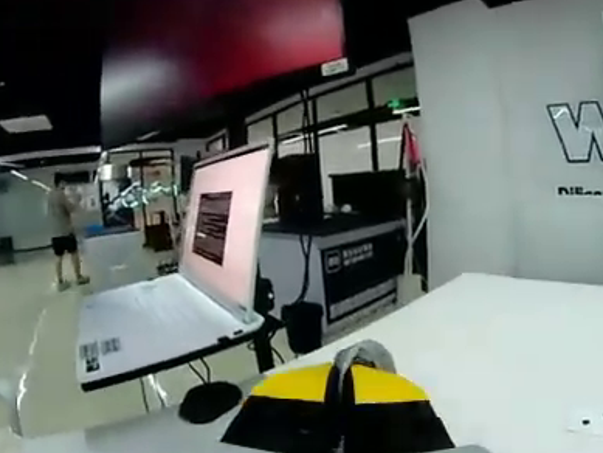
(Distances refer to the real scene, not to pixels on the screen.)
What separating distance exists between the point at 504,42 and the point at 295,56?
254.9cm

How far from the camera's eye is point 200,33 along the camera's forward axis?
0.402m

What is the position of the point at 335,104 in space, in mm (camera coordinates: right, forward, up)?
(429, 4057, 1587)

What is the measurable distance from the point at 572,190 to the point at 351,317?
1.890m

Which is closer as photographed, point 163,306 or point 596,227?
point 163,306

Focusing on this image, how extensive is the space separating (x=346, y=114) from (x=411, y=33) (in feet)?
5.210

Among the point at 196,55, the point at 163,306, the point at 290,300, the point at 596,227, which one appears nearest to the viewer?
the point at 196,55

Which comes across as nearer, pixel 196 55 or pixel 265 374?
pixel 196 55

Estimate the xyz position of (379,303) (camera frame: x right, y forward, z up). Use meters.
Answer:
(0.596, 2.453, -0.601)

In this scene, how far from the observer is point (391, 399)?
3.21 inches

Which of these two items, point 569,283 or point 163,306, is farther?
point 569,283

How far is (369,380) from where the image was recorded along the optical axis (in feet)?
0.310

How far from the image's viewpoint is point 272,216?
3000mm

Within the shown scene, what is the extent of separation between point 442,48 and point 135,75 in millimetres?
2574

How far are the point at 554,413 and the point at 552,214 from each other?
2.408 feet

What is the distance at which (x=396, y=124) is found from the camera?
344.3 centimetres

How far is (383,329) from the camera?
64.1cm

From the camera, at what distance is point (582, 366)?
0.336m

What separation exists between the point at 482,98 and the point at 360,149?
6.232 feet

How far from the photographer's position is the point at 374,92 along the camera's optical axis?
141.49 inches

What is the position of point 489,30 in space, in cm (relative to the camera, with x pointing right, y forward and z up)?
(143.8, 191.5, 154.2)

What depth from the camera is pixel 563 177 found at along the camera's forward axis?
5.829 feet

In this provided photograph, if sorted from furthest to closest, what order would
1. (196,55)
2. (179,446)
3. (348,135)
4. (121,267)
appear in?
1. (348,135)
2. (121,267)
3. (196,55)
4. (179,446)
